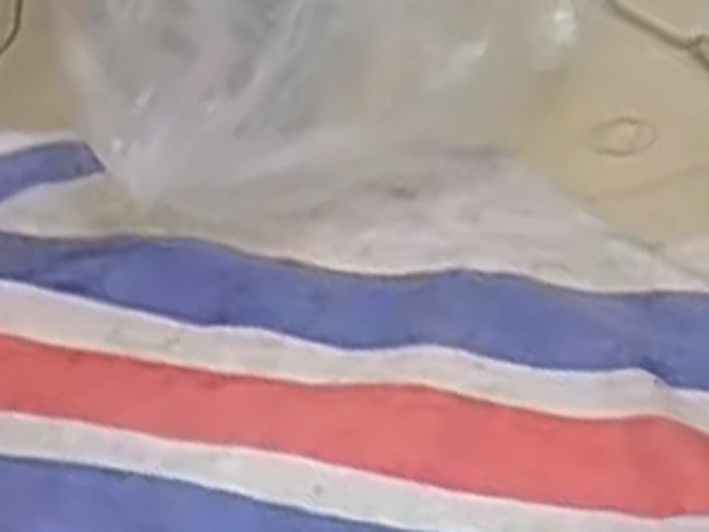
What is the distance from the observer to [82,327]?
1.190m

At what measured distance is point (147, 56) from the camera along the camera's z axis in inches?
47.61

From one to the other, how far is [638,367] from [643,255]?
4.35 inches

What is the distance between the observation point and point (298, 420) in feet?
3.650

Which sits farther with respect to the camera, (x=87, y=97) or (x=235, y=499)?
(x=87, y=97)

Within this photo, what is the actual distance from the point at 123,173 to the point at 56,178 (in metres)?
0.057

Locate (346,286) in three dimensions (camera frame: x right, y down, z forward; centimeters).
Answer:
(-0.6, 1.5, 119.6)

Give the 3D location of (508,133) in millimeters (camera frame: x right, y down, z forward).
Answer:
(125, -107, 1296)

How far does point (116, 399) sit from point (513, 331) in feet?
0.941

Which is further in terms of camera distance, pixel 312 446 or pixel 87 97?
pixel 87 97

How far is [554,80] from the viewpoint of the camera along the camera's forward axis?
4.370 feet

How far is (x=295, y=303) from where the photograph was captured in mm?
1185

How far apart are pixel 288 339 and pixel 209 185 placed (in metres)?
0.141

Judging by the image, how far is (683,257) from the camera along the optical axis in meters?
1.179

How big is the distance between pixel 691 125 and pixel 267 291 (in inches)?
15.06

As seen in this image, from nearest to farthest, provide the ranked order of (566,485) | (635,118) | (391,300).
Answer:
(566,485) → (391,300) → (635,118)

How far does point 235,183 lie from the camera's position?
1.224 metres

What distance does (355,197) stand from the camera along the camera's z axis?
1.226 m

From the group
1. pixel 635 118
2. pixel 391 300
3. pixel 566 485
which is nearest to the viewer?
pixel 566 485

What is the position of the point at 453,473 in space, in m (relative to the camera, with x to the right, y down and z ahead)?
(0.065, 0.136, 1.069)

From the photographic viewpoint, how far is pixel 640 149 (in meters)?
1.286

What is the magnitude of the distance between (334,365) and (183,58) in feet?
0.845
